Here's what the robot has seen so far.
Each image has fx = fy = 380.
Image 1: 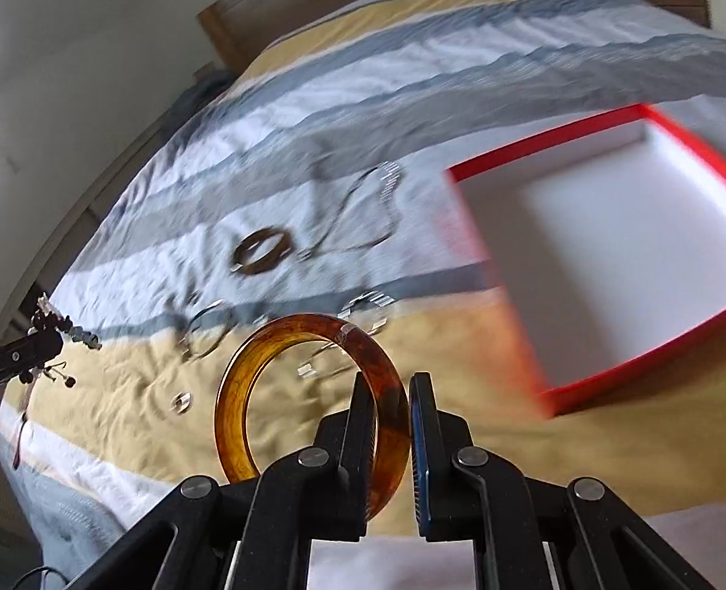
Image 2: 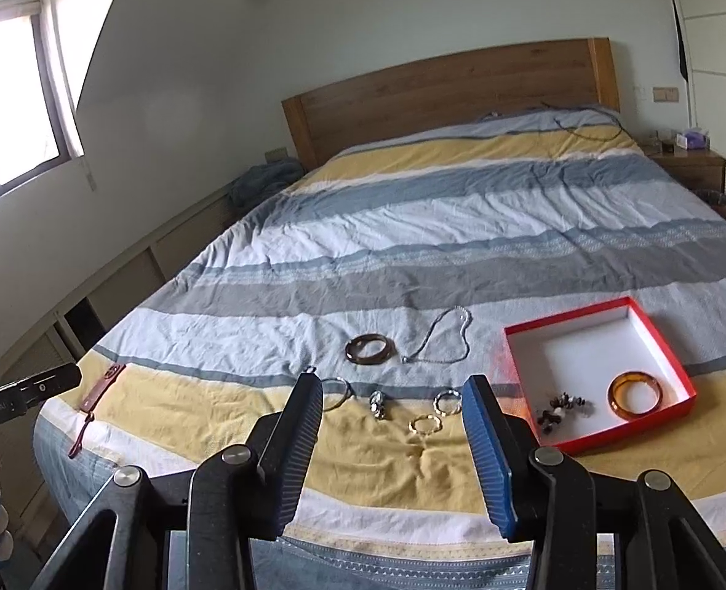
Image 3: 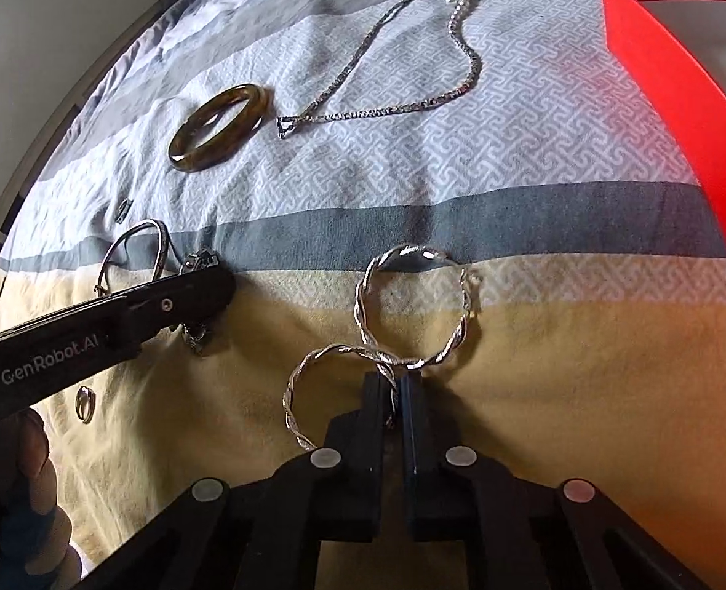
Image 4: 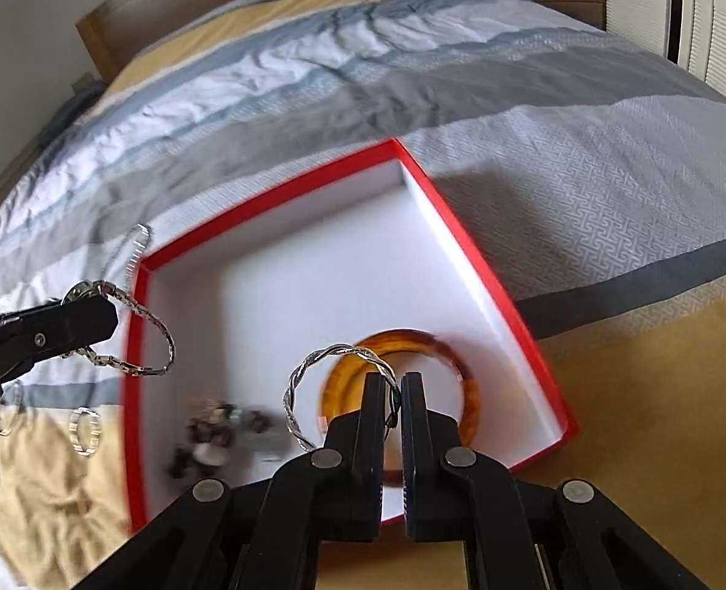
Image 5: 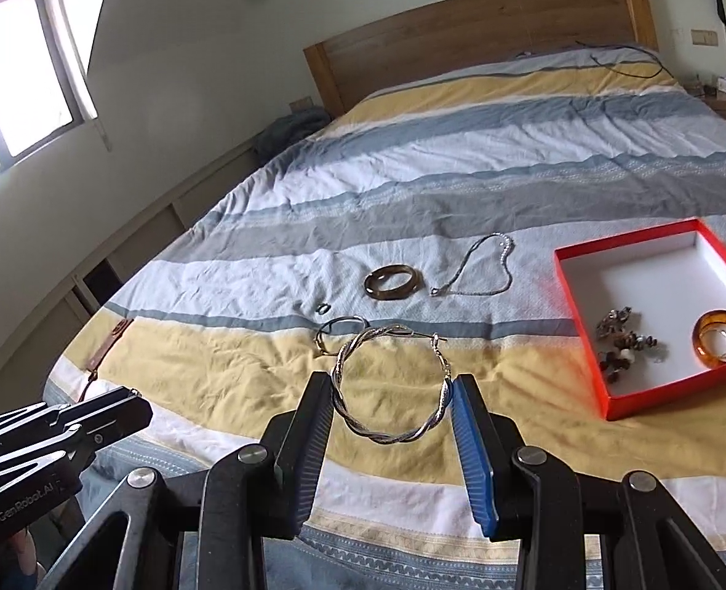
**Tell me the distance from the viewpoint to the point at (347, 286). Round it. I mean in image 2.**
approximately 81 cm

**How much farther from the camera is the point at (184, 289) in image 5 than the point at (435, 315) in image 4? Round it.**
56 cm

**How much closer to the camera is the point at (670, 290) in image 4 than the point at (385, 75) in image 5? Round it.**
161 cm

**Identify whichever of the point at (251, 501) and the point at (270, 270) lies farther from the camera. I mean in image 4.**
the point at (270, 270)

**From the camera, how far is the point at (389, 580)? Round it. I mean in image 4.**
approximately 12 cm

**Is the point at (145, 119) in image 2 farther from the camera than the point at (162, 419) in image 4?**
yep

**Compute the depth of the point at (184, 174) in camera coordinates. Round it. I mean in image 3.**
approximately 20 cm

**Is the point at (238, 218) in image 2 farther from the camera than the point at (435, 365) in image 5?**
yep

